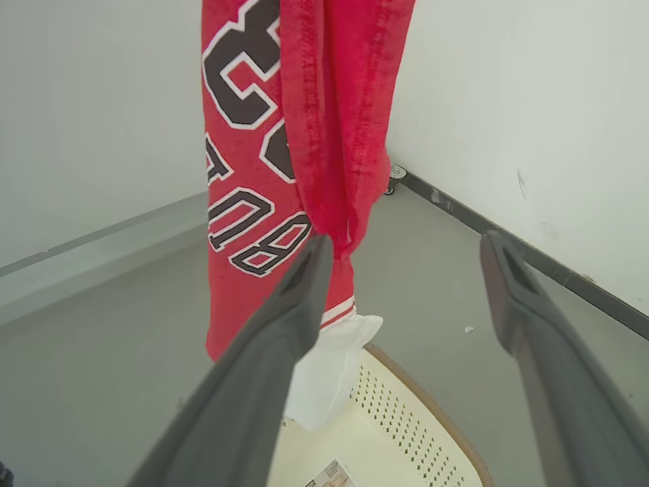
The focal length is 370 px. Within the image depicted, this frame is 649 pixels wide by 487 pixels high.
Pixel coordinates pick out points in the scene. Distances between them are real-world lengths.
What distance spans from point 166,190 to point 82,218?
139mm

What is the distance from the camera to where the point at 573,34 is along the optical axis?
507 mm

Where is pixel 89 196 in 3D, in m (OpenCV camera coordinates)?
(-0.383, -0.076, 0.693)

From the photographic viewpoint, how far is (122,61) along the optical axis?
2.096 feet

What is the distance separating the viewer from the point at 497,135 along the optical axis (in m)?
0.644

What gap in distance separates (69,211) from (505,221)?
2.487 feet

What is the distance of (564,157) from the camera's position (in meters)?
0.562

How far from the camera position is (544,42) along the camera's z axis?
543 millimetres

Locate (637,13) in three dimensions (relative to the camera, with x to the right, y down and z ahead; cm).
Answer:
(40.8, -30.6, 43.9)

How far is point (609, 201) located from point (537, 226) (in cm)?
12.7

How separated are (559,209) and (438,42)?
1.245ft

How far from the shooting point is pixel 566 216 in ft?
1.918

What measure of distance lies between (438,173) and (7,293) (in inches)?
29.83

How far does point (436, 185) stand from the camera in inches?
30.86

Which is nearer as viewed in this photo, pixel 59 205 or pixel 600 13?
pixel 600 13

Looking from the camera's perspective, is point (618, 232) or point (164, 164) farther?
point (164, 164)

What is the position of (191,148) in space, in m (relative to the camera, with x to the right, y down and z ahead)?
(-0.235, -0.170, 0.734)

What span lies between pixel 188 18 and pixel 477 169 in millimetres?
547

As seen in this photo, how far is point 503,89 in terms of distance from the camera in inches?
24.16

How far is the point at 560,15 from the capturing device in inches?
20.23
